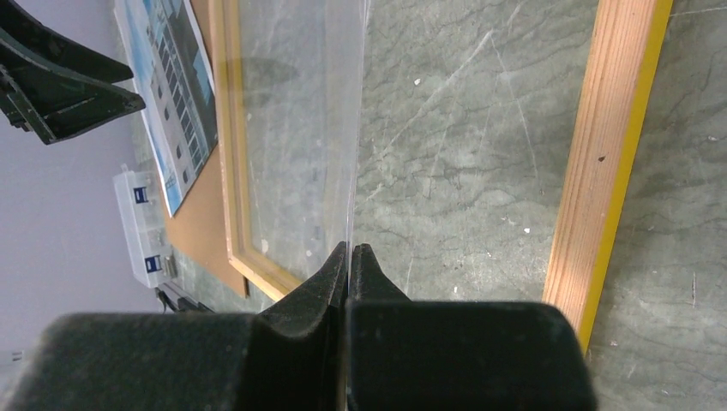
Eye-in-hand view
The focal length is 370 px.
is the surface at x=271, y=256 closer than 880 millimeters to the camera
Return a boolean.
true
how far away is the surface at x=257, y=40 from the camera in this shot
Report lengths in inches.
Looks like 12.4 inches.
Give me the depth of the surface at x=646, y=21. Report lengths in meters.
Its depth is about 0.114 meters.
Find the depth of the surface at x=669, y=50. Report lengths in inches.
I'd say 4.9 inches.
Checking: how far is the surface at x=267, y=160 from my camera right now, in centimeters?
The depth is 33.8 centimeters.
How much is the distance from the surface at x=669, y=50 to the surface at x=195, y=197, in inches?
~19.6 inches
